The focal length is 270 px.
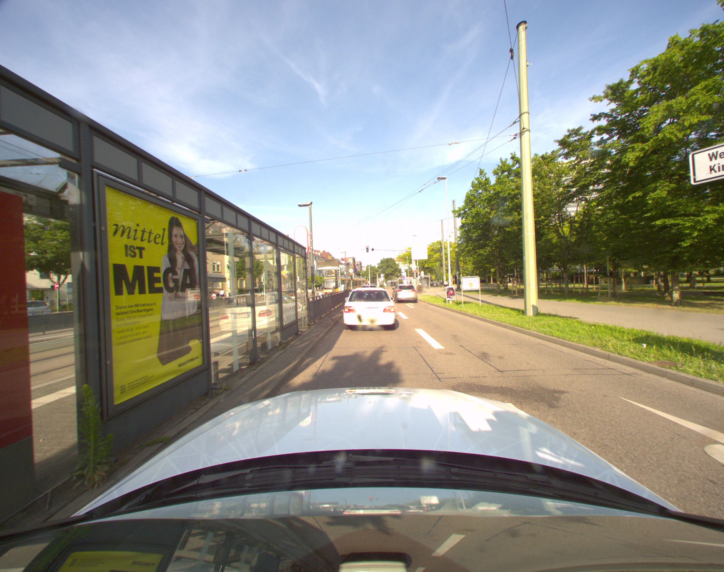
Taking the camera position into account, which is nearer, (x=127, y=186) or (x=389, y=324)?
(x=127, y=186)

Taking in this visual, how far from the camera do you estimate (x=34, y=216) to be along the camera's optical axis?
5.90 feet

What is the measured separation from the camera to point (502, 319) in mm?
10174

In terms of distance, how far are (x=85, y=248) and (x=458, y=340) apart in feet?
24.0

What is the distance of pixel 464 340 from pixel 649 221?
933 centimetres

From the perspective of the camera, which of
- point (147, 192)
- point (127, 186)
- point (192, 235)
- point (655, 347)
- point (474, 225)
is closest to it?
point (127, 186)

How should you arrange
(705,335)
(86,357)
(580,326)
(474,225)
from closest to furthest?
(86,357) → (705,335) → (580,326) → (474,225)

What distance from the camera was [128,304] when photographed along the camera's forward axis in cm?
229

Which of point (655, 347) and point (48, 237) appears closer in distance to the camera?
point (655, 347)

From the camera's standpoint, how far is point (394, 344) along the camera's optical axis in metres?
7.04

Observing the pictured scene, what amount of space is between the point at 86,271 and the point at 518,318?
1111 cm

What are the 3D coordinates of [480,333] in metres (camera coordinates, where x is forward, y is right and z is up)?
(8.27, 3.45, -1.49)

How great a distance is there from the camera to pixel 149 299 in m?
2.51

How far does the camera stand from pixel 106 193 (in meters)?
2.14

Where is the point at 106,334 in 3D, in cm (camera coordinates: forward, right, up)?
(206, -199, -38)

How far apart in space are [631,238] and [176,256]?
17.0 meters

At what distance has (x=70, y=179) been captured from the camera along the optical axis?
1.93 meters

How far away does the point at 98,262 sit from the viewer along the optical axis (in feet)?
6.72

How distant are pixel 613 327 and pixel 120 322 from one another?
9.90m

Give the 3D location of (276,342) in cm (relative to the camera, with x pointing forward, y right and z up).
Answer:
(634, -212, -134)

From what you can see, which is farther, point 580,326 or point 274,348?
point 580,326

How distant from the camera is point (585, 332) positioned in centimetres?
713

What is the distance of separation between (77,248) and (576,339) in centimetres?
864
